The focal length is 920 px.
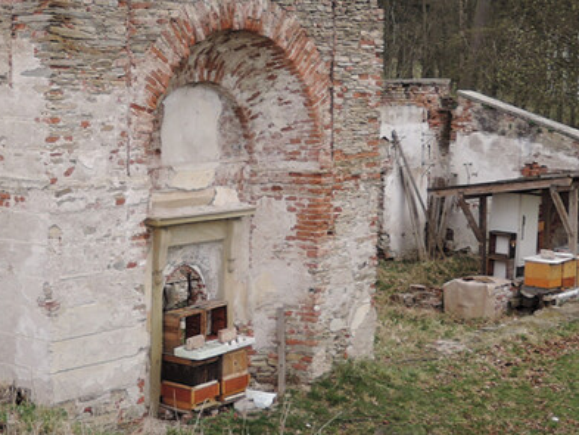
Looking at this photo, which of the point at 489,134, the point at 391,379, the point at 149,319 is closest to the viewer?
the point at 149,319

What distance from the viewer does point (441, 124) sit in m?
19.6

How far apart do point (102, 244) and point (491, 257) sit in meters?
9.48

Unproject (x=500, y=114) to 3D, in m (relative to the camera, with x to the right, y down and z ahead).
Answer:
(4.13, -2.07, 18.89)

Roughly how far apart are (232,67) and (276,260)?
2.26 metres

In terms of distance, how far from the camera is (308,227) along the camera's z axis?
10488 millimetres

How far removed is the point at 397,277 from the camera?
56.8 ft

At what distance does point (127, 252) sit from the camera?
8.67 metres

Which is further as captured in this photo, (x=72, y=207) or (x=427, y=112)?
(x=427, y=112)

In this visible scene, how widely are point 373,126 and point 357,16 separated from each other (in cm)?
130

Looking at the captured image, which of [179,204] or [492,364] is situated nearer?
[179,204]

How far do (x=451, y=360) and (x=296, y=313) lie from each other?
9.25 feet

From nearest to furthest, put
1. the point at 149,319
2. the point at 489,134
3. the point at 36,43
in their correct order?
1. the point at 36,43
2. the point at 149,319
3. the point at 489,134

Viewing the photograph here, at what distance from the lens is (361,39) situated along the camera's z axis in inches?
425

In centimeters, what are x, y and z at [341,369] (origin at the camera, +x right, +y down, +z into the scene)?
(57, 175, 1097)

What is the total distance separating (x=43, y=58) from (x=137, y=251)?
6.86 ft

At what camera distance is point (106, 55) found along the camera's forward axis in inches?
322

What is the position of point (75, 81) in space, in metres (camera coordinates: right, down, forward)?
(-1.90, -1.21, 7.99)

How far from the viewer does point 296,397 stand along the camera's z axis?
10380 millimetres

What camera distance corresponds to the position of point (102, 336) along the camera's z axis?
8.53 metres

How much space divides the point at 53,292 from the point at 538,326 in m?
8.41

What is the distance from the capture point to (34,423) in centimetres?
666

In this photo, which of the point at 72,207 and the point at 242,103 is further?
the point at 242,103
